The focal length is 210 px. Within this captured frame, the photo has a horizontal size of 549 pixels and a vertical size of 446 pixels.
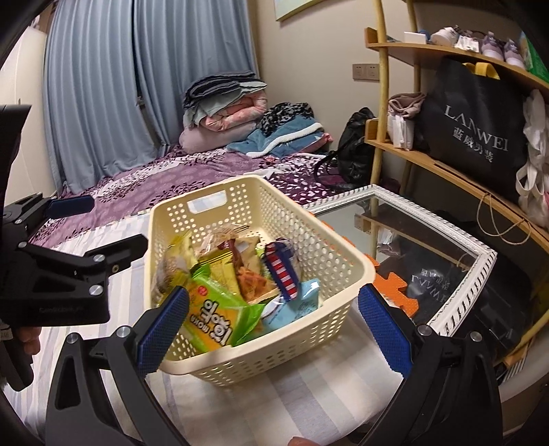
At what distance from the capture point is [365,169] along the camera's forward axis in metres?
0.718

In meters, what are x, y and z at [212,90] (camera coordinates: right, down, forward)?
(-0.379, -0.839, 1.075)

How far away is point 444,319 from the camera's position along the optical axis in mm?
197

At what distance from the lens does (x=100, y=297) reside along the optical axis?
68 millimetres

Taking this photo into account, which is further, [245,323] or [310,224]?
[310,224]

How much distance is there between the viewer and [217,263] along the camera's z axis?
204 mm

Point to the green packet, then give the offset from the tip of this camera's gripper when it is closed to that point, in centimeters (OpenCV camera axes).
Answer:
(219, 317), offset (-4.5, 3.7, 2.6)

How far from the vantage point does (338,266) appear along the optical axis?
0.692ft

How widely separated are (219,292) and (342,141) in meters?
0.860

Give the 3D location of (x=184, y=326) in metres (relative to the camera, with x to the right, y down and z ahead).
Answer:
(-0.077, 0.087, 0.156)

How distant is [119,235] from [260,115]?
1167 millimetres

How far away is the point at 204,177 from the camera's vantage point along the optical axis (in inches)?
38.19

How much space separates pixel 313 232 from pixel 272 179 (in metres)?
0.653

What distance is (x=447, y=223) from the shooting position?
0.361 meters

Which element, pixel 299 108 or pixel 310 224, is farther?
pixel 299 108

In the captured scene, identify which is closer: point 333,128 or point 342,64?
point 342,64

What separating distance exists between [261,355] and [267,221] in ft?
0.791

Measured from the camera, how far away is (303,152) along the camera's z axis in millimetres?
1128
